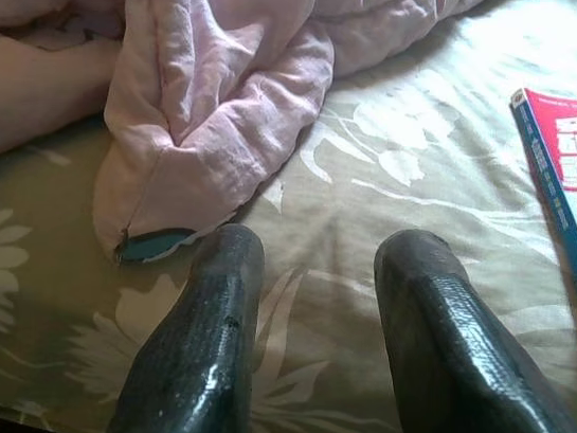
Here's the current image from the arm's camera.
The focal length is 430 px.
**What's the depth of point (31, 76) in this frame? Measure in inches. Leave out the unit.**
8.5

**How far away from the viewer does point (480, 316) sit? Measure in inches. Leave out the unit.**
2.5

**Report the point-to-point distance between point (350, 311) and point (363, 16). Measure in inches. Leave out the unit.**
8.1

**What's the distance from my viewpoint to point (313, 346)? Measure in inches. Leave out the unit.**
8.2

**Say the depth of point (183, 145). Measure in inches. Leave out the unit.**
7.7

**How far away from the viewer does point (350, 311) sit? Measure in inches. Leave out the unit.**
8.2

